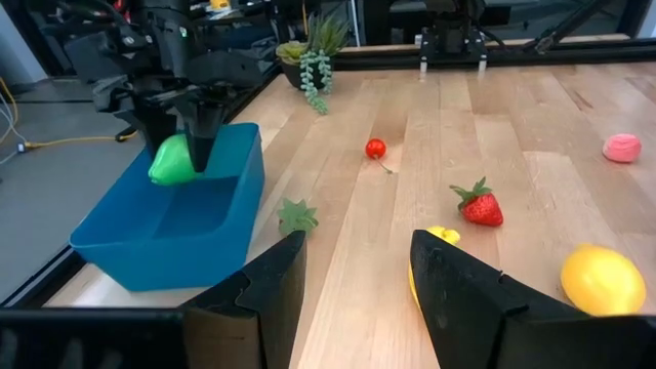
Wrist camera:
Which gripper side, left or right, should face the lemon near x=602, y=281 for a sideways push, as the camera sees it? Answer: right
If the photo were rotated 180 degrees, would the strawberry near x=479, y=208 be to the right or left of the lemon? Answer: right
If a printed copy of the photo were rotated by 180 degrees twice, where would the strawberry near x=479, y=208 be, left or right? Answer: right
